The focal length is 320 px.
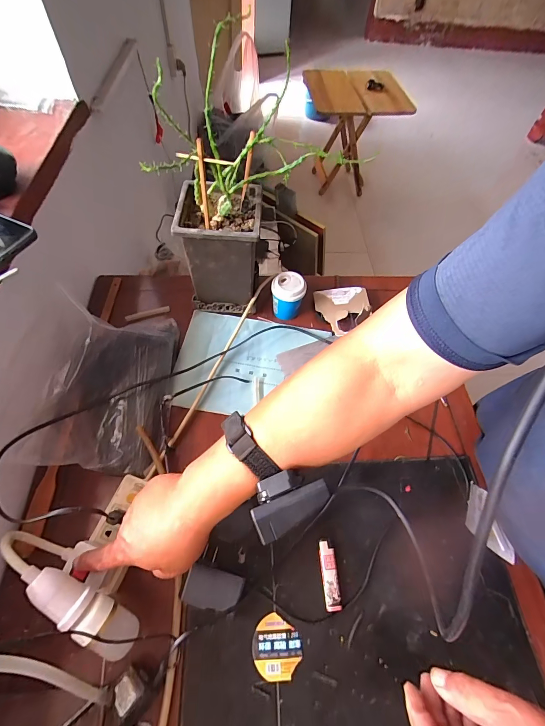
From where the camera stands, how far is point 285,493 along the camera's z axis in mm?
274

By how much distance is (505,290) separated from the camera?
0.190 metres

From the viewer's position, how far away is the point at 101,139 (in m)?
0.981

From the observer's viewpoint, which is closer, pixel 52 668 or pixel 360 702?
pixel 52 668

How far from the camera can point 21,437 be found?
15.52 inches

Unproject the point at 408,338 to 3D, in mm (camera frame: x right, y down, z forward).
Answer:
(105, -19, 250)

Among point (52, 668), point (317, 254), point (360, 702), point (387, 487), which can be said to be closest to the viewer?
point (52, 668)

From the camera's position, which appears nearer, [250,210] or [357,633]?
[357,633]

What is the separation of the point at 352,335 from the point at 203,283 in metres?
0.335

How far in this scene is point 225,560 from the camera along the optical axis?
0.410 meters

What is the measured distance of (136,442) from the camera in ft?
1.478

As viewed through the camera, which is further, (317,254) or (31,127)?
(317,254)

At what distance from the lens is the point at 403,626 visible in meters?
0.385

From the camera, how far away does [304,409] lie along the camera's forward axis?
27.4 centimetres

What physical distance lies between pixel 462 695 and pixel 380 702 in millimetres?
138

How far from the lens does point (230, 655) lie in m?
0.368

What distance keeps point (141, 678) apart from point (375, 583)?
280 millimetres

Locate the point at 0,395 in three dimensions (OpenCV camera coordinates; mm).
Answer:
(-344, 41, 406)

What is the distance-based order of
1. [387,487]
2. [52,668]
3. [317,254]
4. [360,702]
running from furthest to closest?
[317,254] > [387,487] > [360,702] > [52,668]

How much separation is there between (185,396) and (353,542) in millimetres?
314

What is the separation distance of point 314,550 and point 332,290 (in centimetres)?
43.3

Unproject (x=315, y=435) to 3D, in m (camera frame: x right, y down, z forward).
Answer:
(0.037, 0.063, 0.278)

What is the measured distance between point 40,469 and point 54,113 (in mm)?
587
